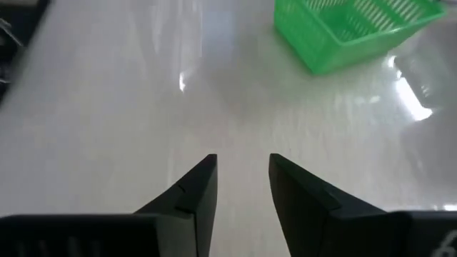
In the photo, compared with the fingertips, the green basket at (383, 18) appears higher.
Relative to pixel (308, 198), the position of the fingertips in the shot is higher.
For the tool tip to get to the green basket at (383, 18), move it 17.3 cm right, 8.3 cm up and 20.8 cm forward.
